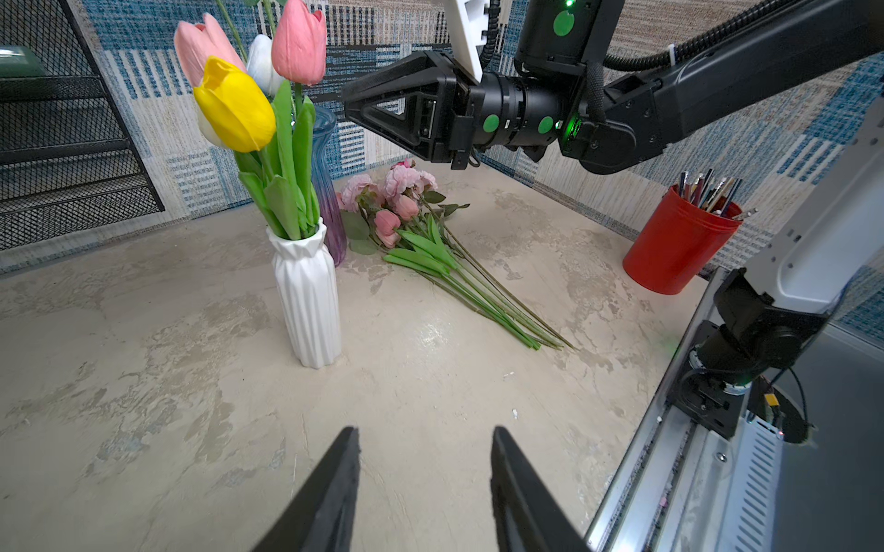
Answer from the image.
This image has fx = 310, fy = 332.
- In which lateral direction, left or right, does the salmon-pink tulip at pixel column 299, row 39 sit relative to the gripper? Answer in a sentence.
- The lateral correction needed for the salmon-pink tulip at pixel column 299, row 39 is to the left.
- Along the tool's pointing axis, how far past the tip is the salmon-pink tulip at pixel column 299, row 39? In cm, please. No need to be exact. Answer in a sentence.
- Looking down the gripper's axis, the fingertips are behind the salmon-pink tulip at pixel column 299, row 39 by 18 cm.
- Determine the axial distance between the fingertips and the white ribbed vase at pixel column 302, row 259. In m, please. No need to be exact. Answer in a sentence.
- Along the tool axis, the white ribbed vase at pixel column 302, row 259 sits beyond the tool tip by 0.20 m.
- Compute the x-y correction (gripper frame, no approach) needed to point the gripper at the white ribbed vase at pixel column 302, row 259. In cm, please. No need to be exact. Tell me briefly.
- Move 12 cm to the left and 4 cm down.
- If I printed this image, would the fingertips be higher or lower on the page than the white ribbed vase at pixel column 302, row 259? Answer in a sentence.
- In the image, the fingertips appear lower than the white ribbed vase at pixel column 302, row 259.
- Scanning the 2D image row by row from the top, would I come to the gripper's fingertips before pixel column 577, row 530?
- Yes.
